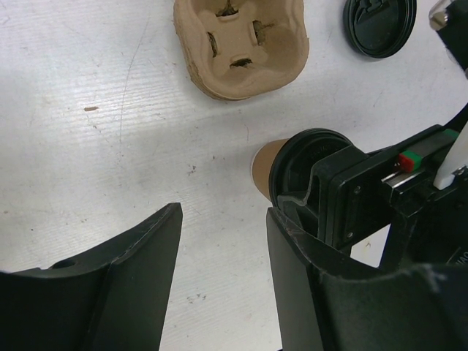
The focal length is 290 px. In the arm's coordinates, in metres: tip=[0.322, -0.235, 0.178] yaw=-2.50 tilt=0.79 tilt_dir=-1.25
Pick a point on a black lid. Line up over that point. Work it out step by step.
Black lid: pixel (379, 25)
Where the gripper would land: (183, 173)
Offset right in the image ≈ 0.228 m
Offset up in the image ≈ 0.168 m
Image right, in the arm's axes = (cos(yaw), sin(yaw)) = (cos(-2.50), sin(-2.50)) = (-0.801, -0.598)
Image up, in the arm's axes = (-sin(yaw), cos(yaw)) = (0.598, -0.801)
Move = offset right × image right + offset up × image up = 0.228 × (-0.801, -0.598) + 0.168 × (0.598, -0.801) = (-0.082, -0.271) m
Target = tip + move = (0.322, -0.235) + (-0.082, -0.271) = (0.240, -0.506) m
Distance to move = √((-0.082)² + (-0.271)²) = 0.283 m
Lined up to begin with (within 0.02 m)? 0.283 ≥ 0.02, so no
